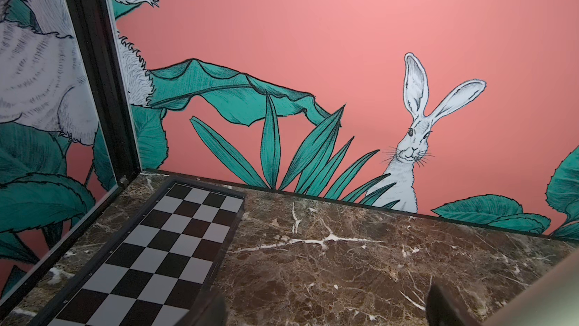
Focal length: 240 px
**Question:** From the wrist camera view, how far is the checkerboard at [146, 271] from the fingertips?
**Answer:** Roughly 0.270 meters.

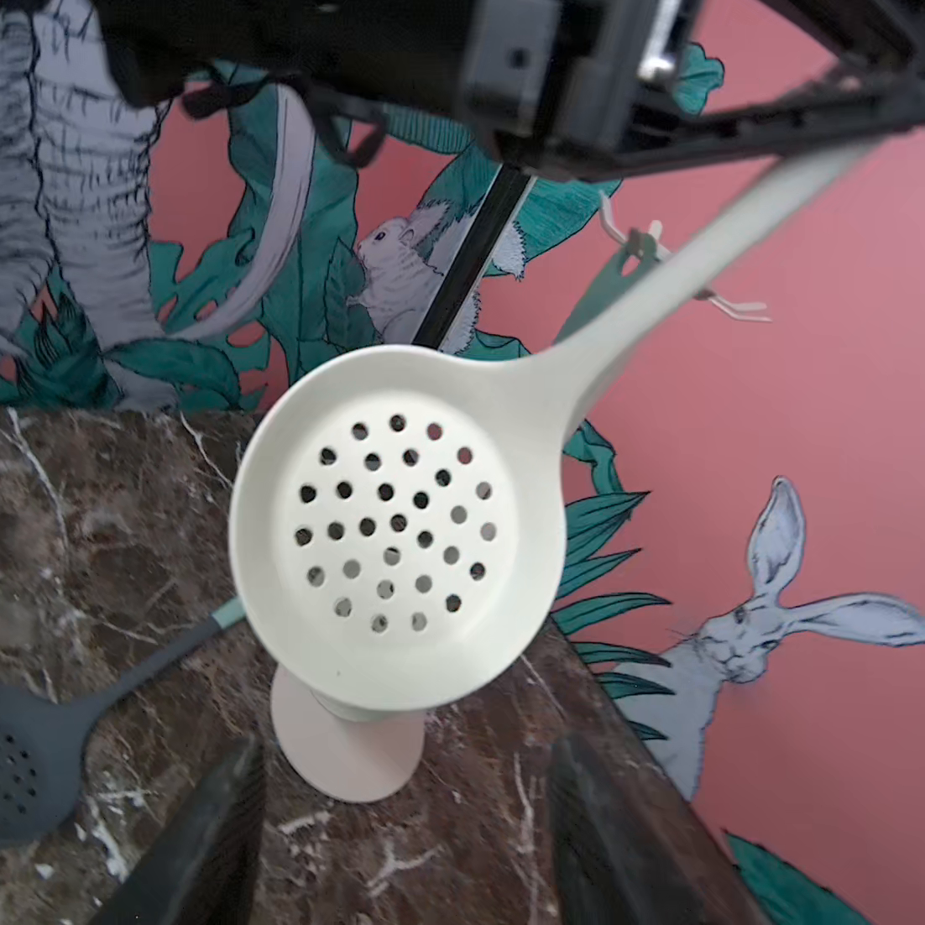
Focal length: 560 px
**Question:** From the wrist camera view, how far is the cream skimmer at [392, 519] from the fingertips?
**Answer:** Roughly 0.089 meters.

